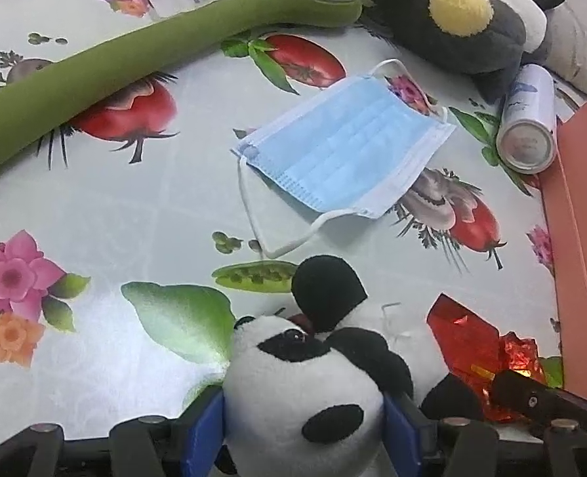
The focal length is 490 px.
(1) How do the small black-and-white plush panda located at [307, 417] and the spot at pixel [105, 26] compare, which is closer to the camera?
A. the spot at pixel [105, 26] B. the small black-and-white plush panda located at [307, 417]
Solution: B
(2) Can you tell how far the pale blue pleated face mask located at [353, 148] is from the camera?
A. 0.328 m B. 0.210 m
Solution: A
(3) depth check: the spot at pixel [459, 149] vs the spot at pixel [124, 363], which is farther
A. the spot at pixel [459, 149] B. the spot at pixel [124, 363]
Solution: A
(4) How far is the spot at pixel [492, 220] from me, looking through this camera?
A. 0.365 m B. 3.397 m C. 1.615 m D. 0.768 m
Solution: A
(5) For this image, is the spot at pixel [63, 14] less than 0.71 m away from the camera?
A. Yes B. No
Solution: A
